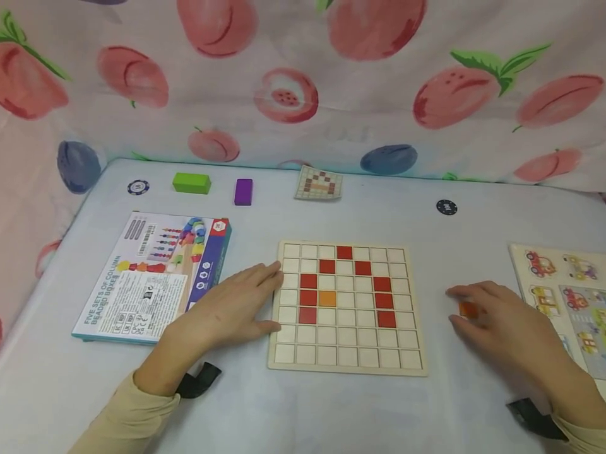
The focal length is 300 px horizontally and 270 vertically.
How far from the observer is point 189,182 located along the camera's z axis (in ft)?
1.829

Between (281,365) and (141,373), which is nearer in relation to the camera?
(141,373)

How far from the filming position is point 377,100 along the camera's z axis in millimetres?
448

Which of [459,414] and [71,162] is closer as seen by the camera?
[459,414]

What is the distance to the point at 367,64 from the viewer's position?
39.6cm

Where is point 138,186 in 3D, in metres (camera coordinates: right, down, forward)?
(-0.317, -0.088, 0.581)

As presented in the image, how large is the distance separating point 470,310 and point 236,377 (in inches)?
14.28

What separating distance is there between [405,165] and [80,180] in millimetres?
601

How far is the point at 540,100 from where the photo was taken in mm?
432

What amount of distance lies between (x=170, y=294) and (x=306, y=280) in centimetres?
20.4

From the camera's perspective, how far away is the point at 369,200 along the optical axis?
58.2 cm

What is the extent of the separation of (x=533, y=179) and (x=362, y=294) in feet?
1.443

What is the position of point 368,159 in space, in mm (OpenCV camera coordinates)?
(123, -141, 574)

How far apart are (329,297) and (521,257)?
34.2cm

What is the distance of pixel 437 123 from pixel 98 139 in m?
0.584

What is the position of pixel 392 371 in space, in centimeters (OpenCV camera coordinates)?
(12.4, 22.2, 42.0)

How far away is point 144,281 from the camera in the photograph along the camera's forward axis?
0.442 metres

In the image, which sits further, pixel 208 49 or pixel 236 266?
pixel 236 266

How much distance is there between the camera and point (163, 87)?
440 mm

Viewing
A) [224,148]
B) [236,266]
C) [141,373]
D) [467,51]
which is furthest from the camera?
[224,148]

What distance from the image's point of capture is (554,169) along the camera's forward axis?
572 millimetres

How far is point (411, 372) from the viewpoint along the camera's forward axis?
1.380 feet

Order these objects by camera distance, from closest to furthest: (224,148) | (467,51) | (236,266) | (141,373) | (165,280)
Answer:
(141,373) < (467,51) < (165,280) < (236,266) < (224,148)
